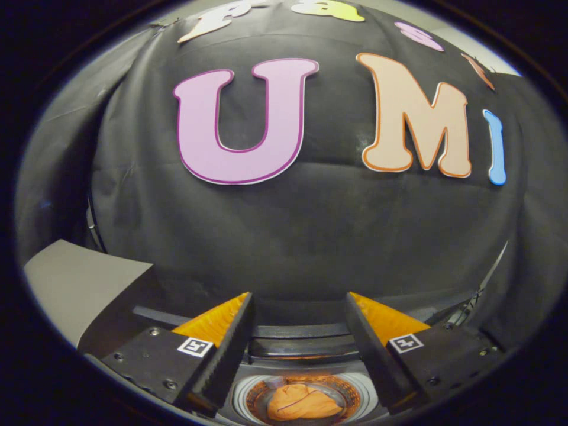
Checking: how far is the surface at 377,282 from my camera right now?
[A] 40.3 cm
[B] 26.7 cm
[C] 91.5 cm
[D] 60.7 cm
[A] 40.3 cm

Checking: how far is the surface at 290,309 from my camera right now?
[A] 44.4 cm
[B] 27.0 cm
[A] 44.4 cm

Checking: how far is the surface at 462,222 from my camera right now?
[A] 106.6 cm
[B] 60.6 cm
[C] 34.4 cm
[C] 34.4 cm

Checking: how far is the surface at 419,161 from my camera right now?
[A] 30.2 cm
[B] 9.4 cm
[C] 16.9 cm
[A] 30.2 cm

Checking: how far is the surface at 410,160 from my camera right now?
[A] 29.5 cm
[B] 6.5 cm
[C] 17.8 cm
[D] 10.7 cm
[A] 29.5 cm

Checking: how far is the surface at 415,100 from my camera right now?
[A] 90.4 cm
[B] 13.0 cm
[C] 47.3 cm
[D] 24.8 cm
[D] 24.8 cm

